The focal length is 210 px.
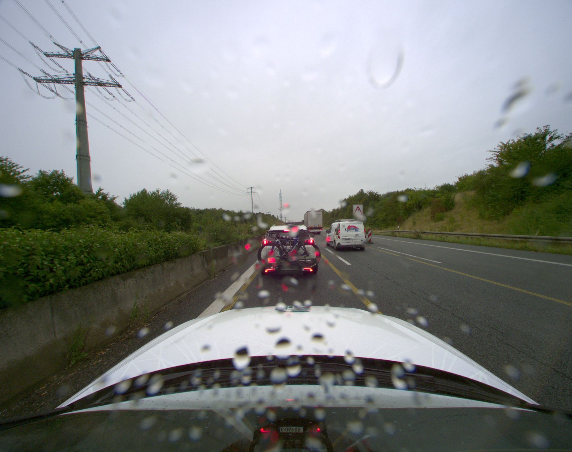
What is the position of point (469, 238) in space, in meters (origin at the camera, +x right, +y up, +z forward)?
(13.50, -1.01, 16.06)

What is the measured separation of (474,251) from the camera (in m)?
11.2

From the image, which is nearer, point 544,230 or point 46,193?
point 544,230

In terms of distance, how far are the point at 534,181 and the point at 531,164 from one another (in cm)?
212

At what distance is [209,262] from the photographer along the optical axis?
6773 millimetres

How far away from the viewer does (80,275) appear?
8.80 feet

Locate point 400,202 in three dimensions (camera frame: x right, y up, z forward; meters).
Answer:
(19.94, 4.02, 38.74)

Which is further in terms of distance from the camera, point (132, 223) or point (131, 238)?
point (132, 223)

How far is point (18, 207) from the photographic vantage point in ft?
62.4

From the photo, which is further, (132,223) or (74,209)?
(132,223)

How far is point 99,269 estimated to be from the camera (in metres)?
2.97

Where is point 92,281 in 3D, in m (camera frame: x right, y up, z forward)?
(-2.64, -0.75, 2.85)

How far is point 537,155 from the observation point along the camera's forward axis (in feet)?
60.2

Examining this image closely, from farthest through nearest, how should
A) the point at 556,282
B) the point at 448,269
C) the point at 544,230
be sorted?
the point at 544,230, the point at 448,269, the point at 556,282

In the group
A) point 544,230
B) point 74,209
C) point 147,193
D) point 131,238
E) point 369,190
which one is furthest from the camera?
point 369,190

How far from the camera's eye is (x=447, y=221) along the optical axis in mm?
25301

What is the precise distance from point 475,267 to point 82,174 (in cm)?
10237

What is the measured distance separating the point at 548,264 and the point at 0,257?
13.3 meters

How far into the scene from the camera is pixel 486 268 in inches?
283

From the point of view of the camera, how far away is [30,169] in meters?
26.0

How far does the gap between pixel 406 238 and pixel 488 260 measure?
1364cm

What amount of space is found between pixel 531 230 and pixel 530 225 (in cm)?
124

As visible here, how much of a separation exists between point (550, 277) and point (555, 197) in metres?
14.4
